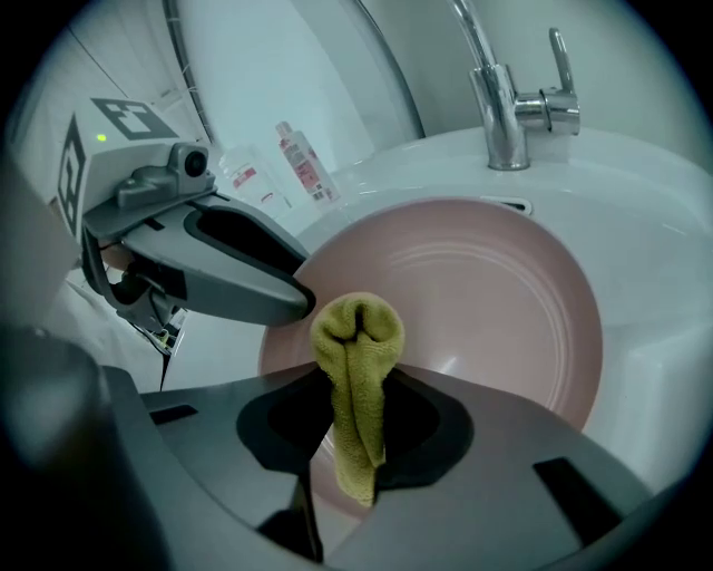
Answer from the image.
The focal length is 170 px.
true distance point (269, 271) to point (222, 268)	23 millimetres
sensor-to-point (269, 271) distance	78 millimetres
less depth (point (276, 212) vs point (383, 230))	Point (383, 230)
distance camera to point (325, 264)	96 millimetres
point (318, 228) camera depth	326 millimetres
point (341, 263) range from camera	98 millimetres
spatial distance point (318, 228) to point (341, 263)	259 millimetres
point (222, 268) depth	59 millimetres
